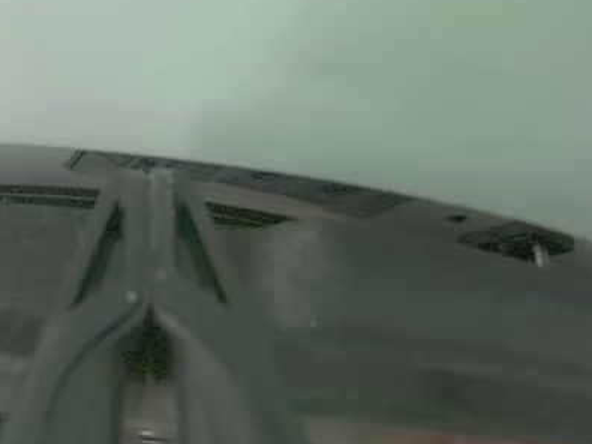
**Question:** Along the viewing direction, how far away is point (183, 60)?
A: 46 cm
B: 19 cm
C: 30 cm
D: 13 cm
**Answer:** D

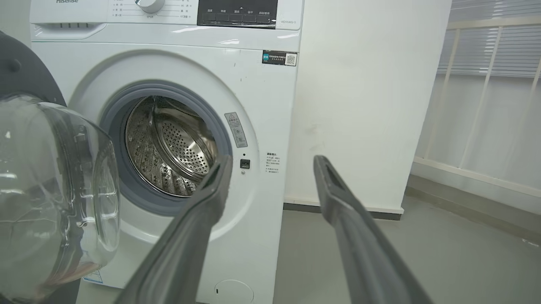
**Question:** Along the viewing direction, how far away is the machine located at (261, 96)?
A: 65 cm
B: 99 cm
C: 43 cm
D: 151 cm
**Answer:** C

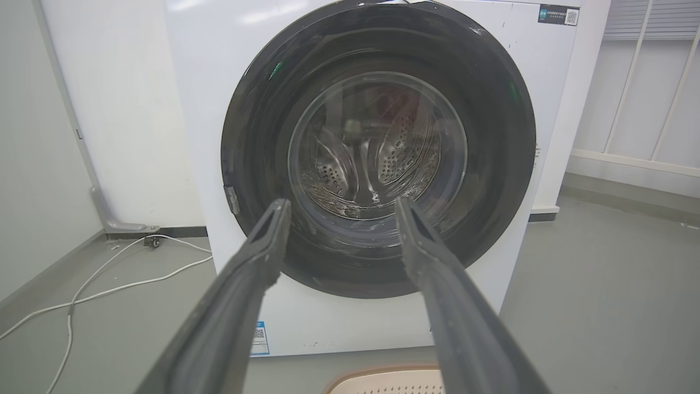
**Question:** Along the viewing direction, how far away is the white washing machine located at (203, 82)?
A: 39 cm
B: 80 cm
**Answer:** A

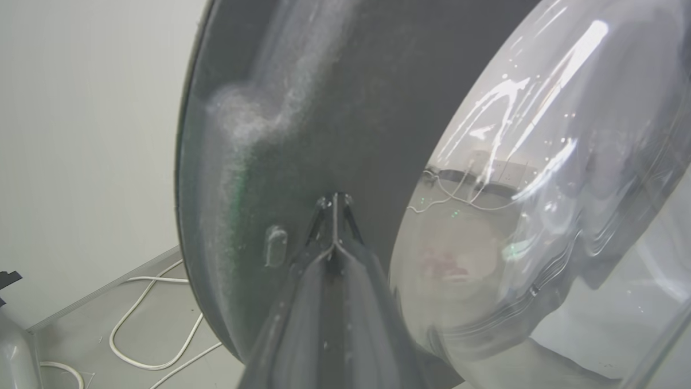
**Question:** Along the viewing direction, how far away is point (179, 292)?
A: 78 cm
B: 40 cm
C: 151 cm
**Answer:** A

